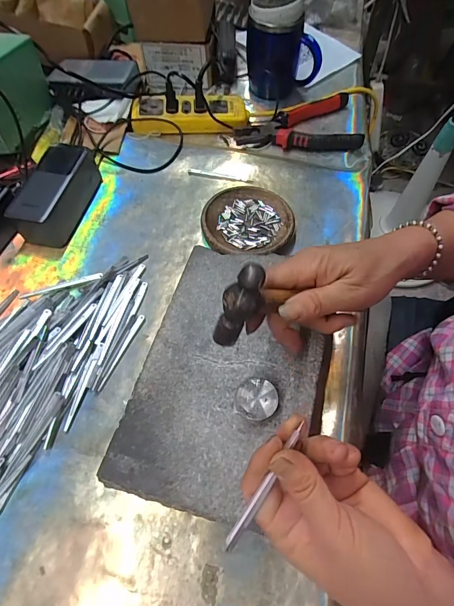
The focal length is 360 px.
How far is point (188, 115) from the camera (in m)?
0.54
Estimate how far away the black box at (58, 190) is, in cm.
45.3
